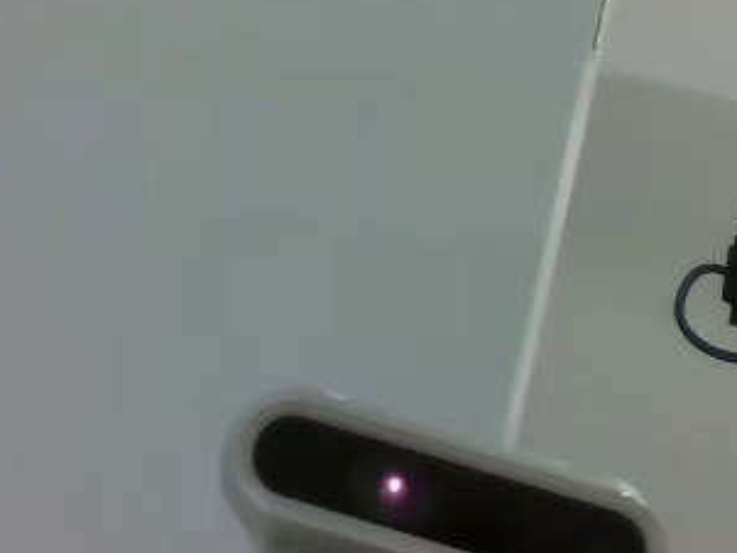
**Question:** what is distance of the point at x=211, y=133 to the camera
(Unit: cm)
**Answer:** 87.0 cm or so.

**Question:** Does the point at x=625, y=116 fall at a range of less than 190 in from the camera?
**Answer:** Yep

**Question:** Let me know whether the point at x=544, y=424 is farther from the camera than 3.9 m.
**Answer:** Nope

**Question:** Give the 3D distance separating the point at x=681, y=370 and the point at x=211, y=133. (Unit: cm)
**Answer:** Close to 114.6 cm.

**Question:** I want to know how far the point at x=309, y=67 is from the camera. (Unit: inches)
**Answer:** That's 35.0 in.

